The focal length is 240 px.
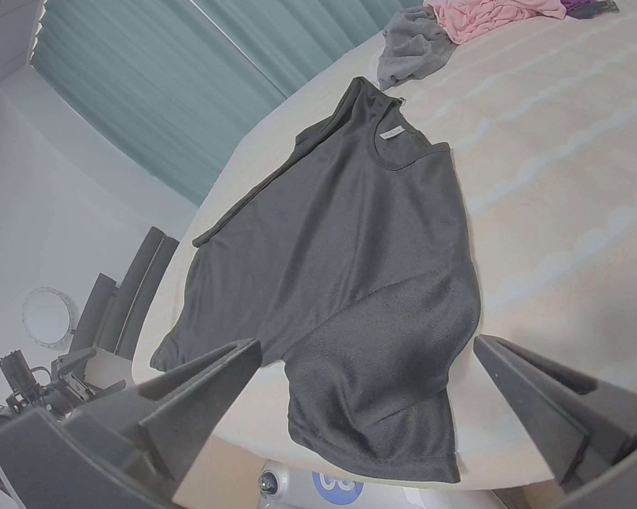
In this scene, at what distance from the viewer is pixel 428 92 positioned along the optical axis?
0.892ft

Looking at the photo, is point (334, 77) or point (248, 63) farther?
point (248, 63)

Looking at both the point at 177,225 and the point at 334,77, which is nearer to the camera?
the point at 334,77

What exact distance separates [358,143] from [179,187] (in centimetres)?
270.1

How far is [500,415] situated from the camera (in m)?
0.093

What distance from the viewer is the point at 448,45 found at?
296mm

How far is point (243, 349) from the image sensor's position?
0.089m

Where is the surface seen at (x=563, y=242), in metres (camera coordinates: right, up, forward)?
(0.151, 0.002, 0.100)

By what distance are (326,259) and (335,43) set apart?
1.576 meters

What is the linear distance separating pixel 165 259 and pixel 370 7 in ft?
8.439

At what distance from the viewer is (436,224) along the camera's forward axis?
6.77 inches

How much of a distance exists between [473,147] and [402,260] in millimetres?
134

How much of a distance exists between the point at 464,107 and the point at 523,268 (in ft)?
0.697

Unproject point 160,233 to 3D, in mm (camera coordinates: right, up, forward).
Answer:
(-1592, 171, 2205)

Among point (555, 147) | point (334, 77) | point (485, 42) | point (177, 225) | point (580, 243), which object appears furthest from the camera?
point (177, 225)

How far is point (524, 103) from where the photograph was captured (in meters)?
0.152

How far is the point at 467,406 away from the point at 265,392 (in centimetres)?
18.7

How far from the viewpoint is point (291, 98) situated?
1138mm

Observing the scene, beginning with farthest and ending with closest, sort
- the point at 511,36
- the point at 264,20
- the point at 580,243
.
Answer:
1. the point at 264,20
2. the point at 511,36
3. the point at 580,243

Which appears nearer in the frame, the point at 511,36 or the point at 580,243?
the point at 580,243

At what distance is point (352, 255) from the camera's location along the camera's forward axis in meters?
0.224

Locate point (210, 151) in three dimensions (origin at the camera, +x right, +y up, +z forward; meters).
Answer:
(-1.034, 0.910, 2.017)

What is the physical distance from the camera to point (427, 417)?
11.7cm
